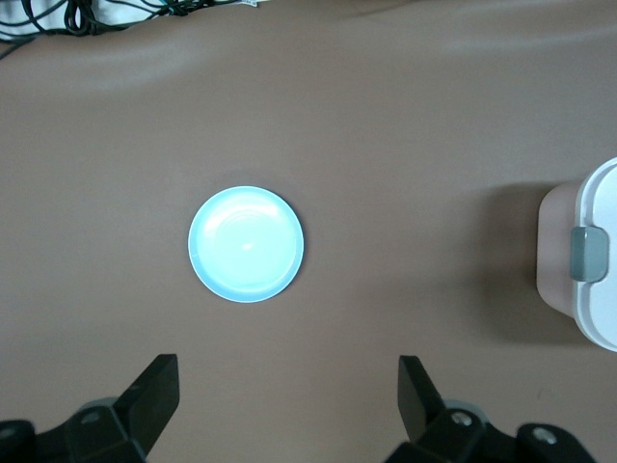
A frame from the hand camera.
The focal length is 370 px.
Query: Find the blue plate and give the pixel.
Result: (246,243)
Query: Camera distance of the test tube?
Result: The camera can't see the test tube from here.
